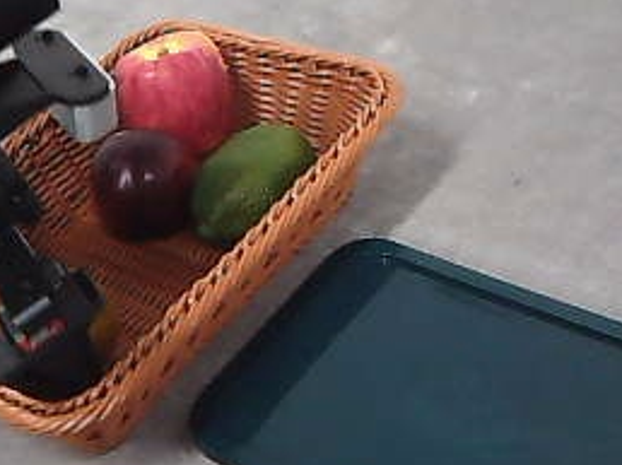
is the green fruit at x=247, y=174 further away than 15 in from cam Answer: yes
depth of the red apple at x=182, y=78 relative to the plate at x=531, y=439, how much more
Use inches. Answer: ~5.0 in
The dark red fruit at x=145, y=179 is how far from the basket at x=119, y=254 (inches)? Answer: ~2.2 in
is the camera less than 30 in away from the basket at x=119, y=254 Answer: yes
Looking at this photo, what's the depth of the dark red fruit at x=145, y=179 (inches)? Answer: ~22.8 in
